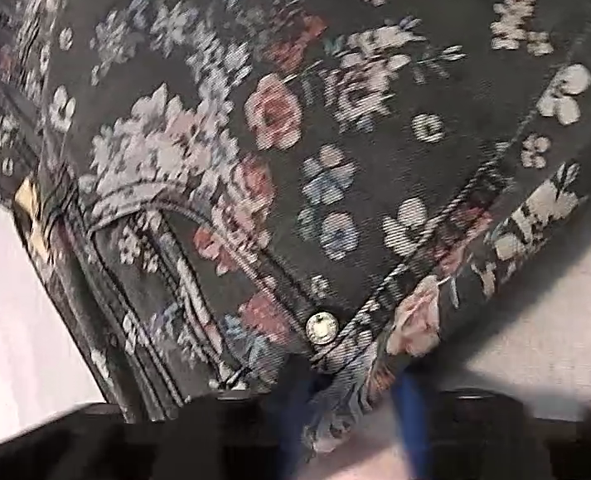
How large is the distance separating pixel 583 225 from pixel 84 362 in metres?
0.202

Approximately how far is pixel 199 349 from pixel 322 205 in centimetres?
6.2

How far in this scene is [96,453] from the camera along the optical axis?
8.4 centimetres

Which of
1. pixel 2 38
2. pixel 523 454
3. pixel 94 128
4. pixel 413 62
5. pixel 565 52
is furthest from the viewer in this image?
pixel 2 38

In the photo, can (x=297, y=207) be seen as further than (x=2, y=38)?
No

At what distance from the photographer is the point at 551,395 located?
0.407 ft

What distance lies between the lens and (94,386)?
0.243 meters

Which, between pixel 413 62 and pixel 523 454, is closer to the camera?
pixel 523 454

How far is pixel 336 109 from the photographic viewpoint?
15.7cm

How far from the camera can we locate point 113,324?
220 mm

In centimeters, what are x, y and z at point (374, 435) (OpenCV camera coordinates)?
(2.0, 5.1, 15.5)

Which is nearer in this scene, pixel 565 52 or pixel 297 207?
pixel 565 52

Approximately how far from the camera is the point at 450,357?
14.1cm

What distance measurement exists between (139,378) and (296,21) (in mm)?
131

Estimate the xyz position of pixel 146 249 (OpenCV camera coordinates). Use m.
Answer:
(-0.049, 0.003, 0.200)

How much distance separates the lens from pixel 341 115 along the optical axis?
0.156m

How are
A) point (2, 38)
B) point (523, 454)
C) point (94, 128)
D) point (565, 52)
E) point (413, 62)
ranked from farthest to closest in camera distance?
point (2, 38)
point (94, 128)
point (413, 62)
point (565, 52)
point (523, 454)

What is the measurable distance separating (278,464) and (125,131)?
14.4cm

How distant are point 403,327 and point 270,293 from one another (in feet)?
0.139

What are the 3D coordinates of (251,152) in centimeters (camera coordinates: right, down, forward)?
(-1.2, -2.4, 17.2)

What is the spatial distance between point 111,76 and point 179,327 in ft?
0.298

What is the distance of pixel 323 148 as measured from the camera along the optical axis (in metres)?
0.159

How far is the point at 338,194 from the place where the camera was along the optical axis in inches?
6.12
